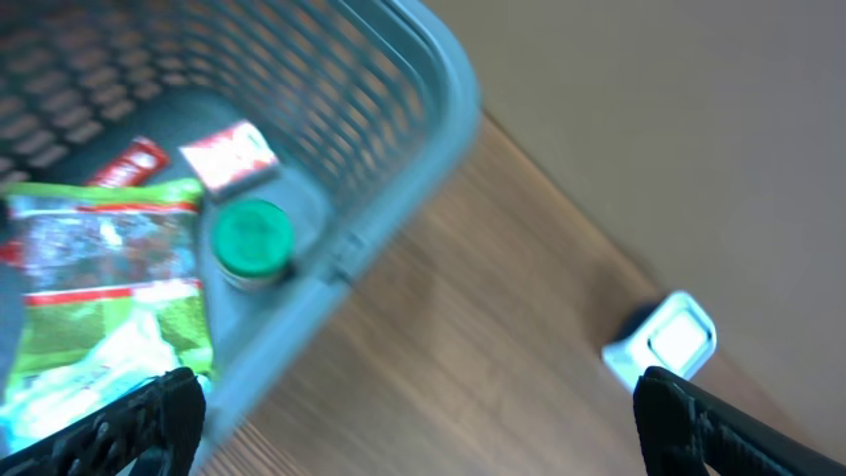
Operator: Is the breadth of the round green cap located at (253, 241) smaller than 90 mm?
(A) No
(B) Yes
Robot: (B)
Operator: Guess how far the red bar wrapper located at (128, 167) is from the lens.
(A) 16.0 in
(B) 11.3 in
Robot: (A)
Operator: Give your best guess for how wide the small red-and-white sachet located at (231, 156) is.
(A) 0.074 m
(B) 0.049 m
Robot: (A)
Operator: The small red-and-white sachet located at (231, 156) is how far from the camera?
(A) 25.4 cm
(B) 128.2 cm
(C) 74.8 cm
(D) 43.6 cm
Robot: (D)
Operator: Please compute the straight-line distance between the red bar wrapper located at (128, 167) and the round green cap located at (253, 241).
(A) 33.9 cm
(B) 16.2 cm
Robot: (B)
